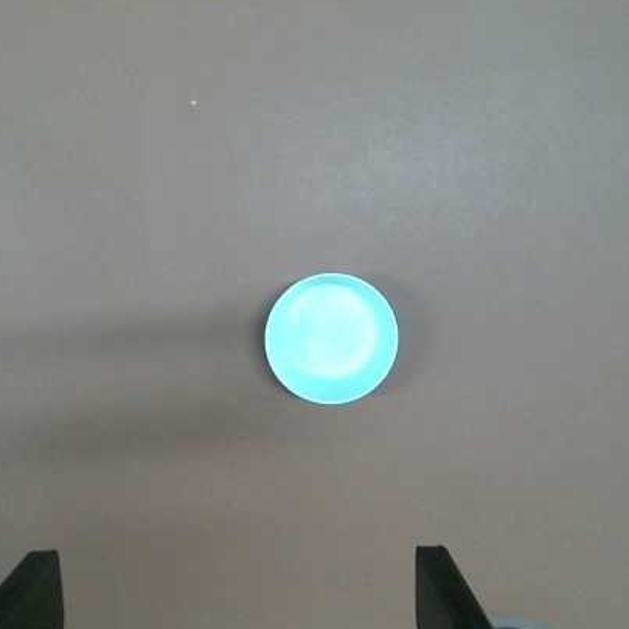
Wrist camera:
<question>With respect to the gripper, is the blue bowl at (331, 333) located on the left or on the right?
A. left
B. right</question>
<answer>B.</answer>
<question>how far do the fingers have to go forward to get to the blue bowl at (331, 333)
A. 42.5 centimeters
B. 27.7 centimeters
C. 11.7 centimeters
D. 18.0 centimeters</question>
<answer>A.</answer>
